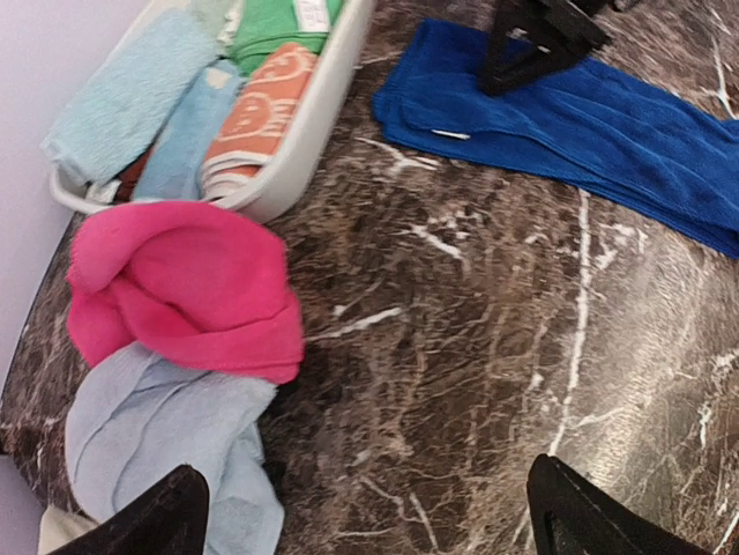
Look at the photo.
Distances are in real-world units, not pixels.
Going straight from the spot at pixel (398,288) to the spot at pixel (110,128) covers 259 mm.
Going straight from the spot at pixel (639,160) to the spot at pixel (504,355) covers 184 mm.
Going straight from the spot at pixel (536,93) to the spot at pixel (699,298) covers 201 mm.
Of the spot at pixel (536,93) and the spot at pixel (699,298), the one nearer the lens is the spot at pixel (699,298).
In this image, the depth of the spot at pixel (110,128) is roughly 258 mm.
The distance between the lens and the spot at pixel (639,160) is 240 mm.
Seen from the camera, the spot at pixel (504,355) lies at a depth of 237 mm.
